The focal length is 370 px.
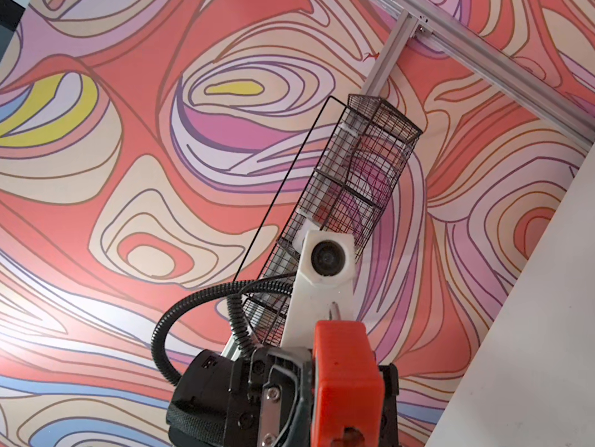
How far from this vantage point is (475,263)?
64.3 centimetres

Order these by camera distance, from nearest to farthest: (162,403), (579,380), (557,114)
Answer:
(579,380), (557,114), (162,403)

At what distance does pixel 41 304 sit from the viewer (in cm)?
76.5

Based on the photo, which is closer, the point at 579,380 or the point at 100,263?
the point at 579,380

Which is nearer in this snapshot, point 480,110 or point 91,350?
point 480,110

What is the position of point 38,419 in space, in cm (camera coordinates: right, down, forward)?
(-46.7, 34.5, 76.9)

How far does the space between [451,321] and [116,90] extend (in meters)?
0.712

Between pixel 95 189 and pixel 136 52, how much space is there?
23.4cm

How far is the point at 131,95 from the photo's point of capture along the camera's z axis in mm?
740

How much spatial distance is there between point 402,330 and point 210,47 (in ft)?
1.921

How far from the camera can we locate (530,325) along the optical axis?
46.5 cm

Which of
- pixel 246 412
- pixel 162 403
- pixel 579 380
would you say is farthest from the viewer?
pixel 162 403

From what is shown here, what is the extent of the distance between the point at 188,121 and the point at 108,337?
0.394 m

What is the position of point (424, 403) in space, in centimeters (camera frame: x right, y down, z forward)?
(24.2, 32.3, 65.7)

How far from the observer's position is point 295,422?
17.4cm

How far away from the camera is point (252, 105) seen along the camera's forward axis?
708mm

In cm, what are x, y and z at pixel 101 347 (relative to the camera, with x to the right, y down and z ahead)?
(-34.7, 21.6, 75.0)

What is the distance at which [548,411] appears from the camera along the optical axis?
35.2 cm

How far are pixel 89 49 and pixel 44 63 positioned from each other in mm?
78

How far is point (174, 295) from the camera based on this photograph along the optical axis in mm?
729

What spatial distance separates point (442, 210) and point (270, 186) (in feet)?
1.032

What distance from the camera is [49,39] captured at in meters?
0.761
